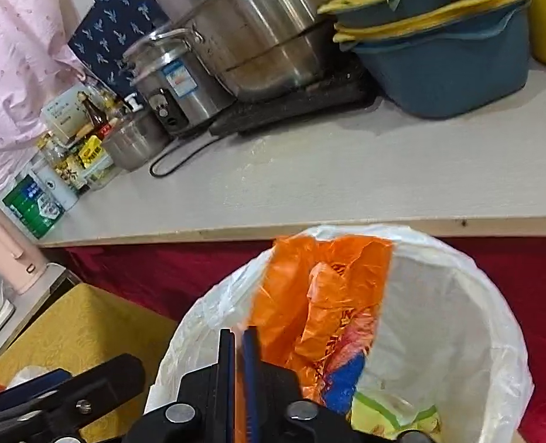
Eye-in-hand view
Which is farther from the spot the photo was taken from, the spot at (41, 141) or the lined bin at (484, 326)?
My answer is the spot at (41, 141).

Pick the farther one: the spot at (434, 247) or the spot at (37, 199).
That's the spot at (37, 199).

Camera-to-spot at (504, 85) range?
Its depth is about 11.6in.

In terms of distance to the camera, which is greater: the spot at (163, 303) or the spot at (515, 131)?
The spot at (163, 303) is the farther one.

